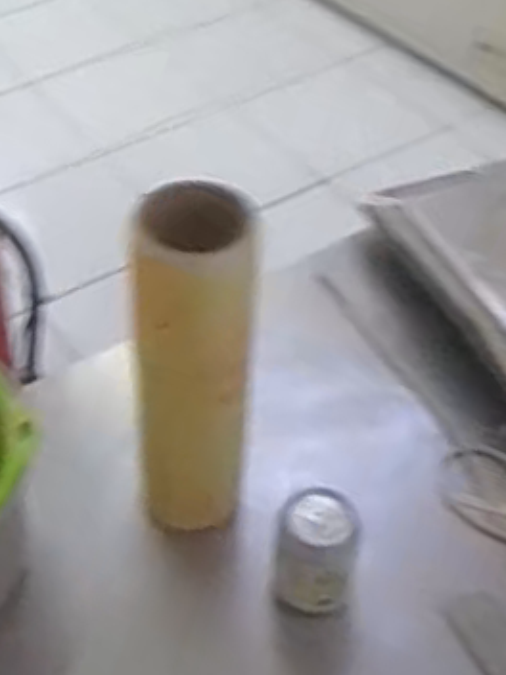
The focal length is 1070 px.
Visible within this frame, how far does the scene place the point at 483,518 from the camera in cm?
95.9

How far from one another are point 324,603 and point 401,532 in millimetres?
96

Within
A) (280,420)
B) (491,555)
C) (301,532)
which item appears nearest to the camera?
(301,532)

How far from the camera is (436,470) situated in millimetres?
993

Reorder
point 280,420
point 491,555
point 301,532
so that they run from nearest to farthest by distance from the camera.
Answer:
1. point 301,532
2. point 491,555
3. point 280,420

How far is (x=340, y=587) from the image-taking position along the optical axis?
2.914 feet

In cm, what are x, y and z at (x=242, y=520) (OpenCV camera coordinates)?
(-1.0, 15.4, 93.0)

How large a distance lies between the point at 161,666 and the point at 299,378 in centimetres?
33.7

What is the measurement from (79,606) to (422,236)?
48.2 cm

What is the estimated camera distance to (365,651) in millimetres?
864

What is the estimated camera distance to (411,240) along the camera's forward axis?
108.0cm

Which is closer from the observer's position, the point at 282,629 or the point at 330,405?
the point at 282,629

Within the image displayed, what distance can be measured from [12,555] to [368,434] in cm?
34.9

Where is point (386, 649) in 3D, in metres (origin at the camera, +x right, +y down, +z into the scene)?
(0.101, 0.238, 0.865)

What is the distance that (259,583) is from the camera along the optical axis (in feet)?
2.94

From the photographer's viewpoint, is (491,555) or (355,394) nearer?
(491,555)

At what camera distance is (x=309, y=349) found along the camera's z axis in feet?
3.65

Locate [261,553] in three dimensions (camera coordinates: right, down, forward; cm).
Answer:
(0.6, 17.7, 91.1)

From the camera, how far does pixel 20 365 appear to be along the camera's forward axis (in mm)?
1213

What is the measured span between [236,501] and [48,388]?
0.29m

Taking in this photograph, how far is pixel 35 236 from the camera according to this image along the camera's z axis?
291.8 cm

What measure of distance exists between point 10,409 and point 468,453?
1.420ft

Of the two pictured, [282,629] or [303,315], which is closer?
[282,629]
